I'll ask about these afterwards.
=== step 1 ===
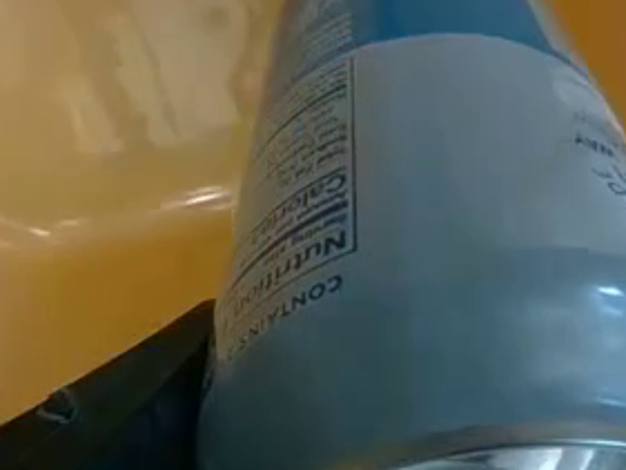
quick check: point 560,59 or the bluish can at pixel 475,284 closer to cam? The bluish can at pixel 475,284
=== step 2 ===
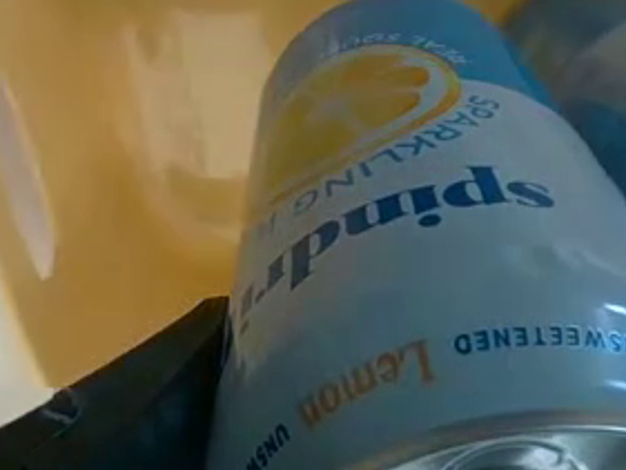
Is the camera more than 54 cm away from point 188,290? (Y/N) N
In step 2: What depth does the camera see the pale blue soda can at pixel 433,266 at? Approx. 7.3 cm
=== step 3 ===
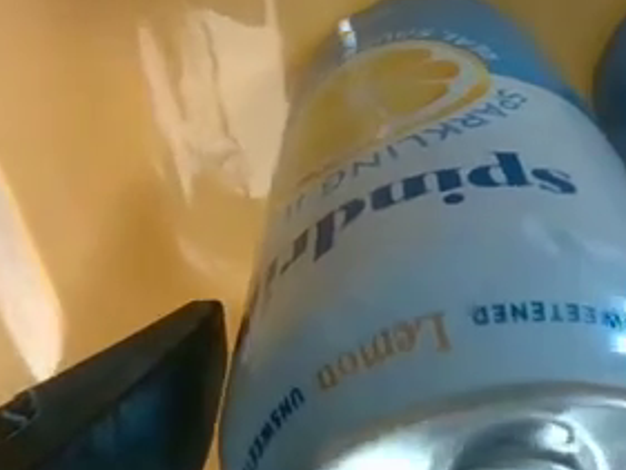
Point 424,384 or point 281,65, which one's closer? Point 424,384
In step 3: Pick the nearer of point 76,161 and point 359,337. Point 359,337
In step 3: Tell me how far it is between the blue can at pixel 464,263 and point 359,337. Approx. 1.3 cm
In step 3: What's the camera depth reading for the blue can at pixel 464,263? Approx. 7.1 cm
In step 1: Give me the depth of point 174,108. Approx. 21.3 cm
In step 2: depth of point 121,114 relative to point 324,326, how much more Approx. 15.4 cm
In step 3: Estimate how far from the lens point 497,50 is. Approx. 12.0 cm
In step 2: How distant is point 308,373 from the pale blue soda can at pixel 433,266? Approx. 1.6 cm
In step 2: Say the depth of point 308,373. Approx. 7.2 cm
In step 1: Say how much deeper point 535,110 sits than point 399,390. Approx. 2.2 cm
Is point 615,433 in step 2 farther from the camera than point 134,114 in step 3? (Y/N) N
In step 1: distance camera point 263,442 Approx. 7.4 cm
